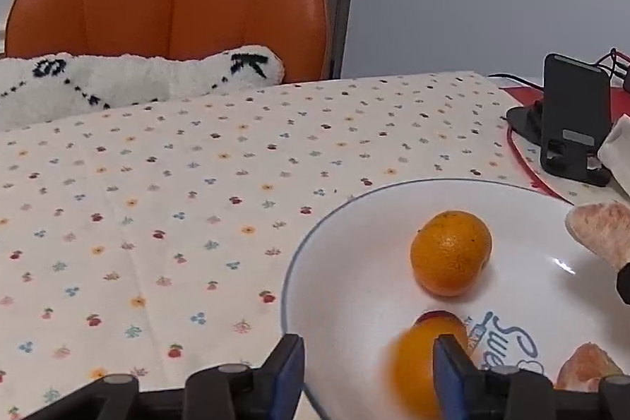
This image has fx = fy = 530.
How wide is the orange at x=448, y=255 where the fingers would close on it? 1.4 in
please estimate depth for the white plate 10.7 in
Where along the depth axis is the orange at x=448, y=255, counting from the camera? 9.7 in
